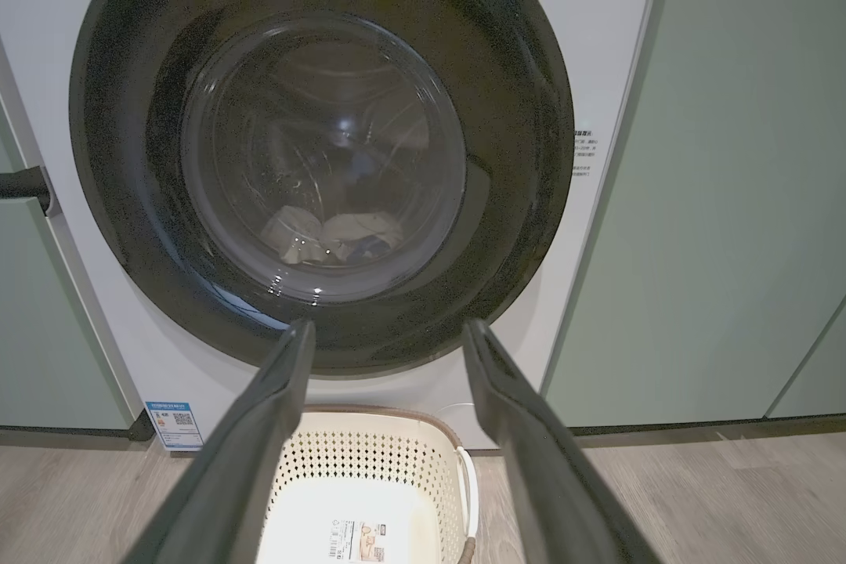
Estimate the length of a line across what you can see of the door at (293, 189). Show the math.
Real size ≈ 47.0 cm
Edges: (82, 189), (568, 189)
Size in pixels = 568 - 82 = 486 px
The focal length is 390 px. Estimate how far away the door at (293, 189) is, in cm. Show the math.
Depth = focal length · real size / size in pixels = 390 · 47.0 / 486 = 37.7 cm
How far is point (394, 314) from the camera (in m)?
0.460
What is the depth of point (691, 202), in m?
0.420
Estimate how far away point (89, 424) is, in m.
0.602
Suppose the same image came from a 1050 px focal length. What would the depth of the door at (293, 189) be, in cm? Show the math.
Depth = focal length · real size / size in pixels = 1050 · 47.0 / 486 = 101.5 cm
